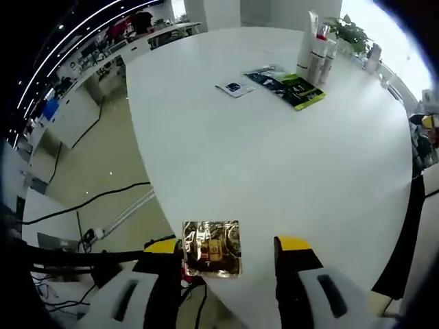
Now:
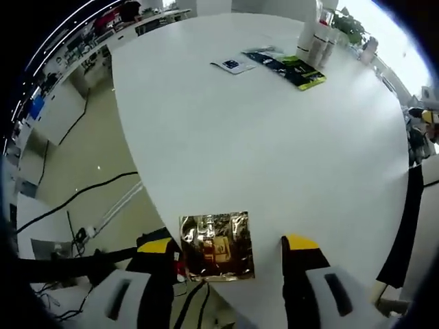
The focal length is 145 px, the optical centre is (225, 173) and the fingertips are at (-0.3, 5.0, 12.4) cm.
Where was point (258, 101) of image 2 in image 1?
[256, 123]
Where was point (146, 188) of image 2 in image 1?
[156, 196]
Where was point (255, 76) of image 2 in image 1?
[255, 98]
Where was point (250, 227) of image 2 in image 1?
[241, 233]
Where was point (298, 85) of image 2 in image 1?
[295, 105]
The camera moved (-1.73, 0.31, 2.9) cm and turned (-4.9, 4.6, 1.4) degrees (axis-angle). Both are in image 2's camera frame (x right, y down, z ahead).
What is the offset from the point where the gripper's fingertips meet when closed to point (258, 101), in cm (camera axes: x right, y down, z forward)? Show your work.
Same point in image 1: (256, 123)
Lens distortion: too large to triangulate
Estimated depth ≈ 17.1 cm
Right of the camera ≈ 4.4 cm
Down from the camera ≈ -9.5 cm
Offset = (right, down, depth) − fingertips = (4.4, -9.5, 17.1) − (-0.3, 5.0, 12.4) = (4.7, -14.5, 4.7) cm
Between the fingers? no
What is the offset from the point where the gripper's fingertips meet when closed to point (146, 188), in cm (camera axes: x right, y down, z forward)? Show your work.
Same point in image 1: (156, 196)
Lens distortion: too large to triangulate
Estimated depth ≈ 13.8 cm
Right of the camera ≈ -8.5 cm
Down from the camera ≈ 1.6 cm
Offset = (right, down, depth) − fingertips = (-8.5, 1.6, 13.8) − (-0.3, 5.0, 12.4) = (-8.2, -3.4, 1.4) cm
Between the fingers? no
